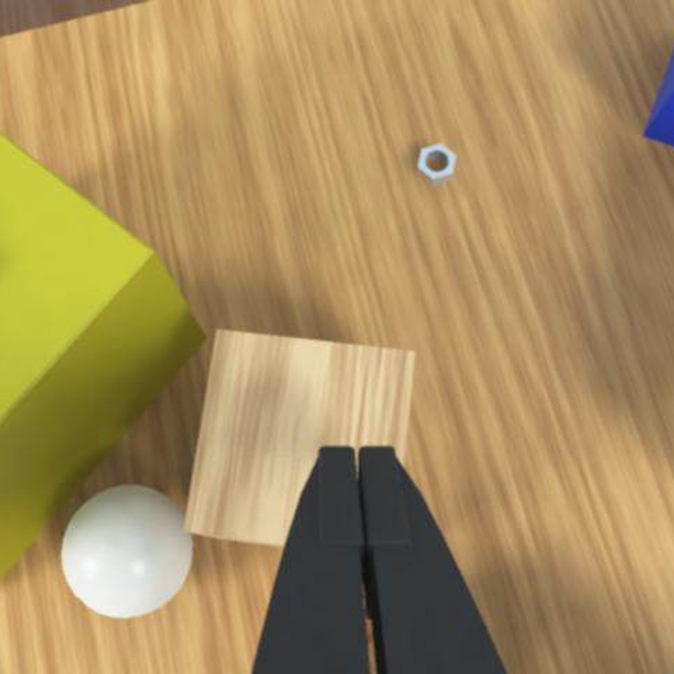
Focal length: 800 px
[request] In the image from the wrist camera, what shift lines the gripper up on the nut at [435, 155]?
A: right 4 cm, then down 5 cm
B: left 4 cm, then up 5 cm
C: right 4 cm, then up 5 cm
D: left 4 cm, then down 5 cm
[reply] C
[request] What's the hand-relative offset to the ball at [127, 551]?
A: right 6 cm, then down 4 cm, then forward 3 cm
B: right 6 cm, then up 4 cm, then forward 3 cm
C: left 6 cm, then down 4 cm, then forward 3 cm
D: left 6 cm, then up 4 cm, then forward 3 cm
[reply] C
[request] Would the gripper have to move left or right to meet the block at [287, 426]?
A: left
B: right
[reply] A
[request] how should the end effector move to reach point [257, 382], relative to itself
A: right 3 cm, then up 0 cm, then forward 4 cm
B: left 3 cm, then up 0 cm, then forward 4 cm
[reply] B
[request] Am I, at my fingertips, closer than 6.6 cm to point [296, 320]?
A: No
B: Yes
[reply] A
